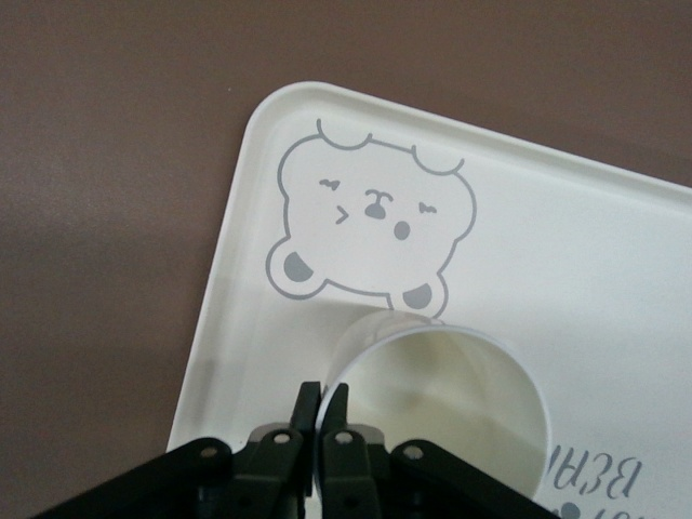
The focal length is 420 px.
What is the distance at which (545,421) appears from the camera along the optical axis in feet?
0.475

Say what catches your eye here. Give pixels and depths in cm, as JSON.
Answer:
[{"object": "cup", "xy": [443, 406], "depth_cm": 20.1}, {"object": "tray", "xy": [573, 239], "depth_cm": 22.4}]

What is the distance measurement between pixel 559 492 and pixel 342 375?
166 mm

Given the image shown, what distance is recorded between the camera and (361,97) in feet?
0.679

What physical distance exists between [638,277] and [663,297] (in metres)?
0.019

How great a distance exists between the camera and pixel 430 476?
103 millimetres

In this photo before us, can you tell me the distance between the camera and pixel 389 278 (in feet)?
0.698

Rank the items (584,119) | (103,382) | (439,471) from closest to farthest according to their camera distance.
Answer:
(439,471)
(103,382)
(584,119)

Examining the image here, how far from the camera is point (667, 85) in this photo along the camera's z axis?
0.769 feet

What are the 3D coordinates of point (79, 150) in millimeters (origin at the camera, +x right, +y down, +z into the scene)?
(-130, -55, 200)

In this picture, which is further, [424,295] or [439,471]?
[424,295]

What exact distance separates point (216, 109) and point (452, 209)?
5.08 inches

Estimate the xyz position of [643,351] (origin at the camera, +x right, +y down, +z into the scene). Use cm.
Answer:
(16.2, 4.8, 22.8)

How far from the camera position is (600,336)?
0.738 feet

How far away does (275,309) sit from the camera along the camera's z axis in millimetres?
206

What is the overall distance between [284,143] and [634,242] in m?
0.196

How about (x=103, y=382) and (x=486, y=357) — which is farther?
(x=103, y=382)

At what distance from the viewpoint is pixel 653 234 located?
23.0 cm
